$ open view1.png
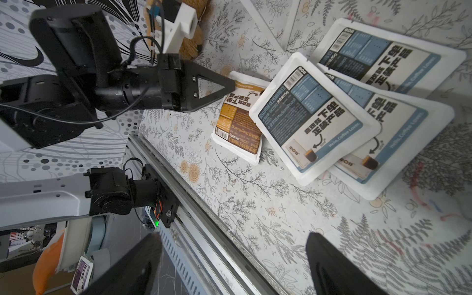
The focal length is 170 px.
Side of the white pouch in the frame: right.
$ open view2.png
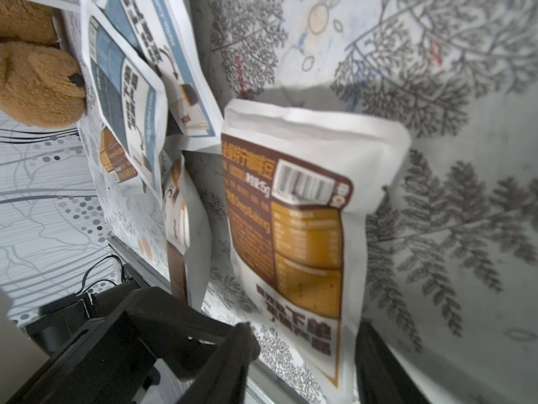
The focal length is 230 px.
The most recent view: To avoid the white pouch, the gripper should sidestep right.
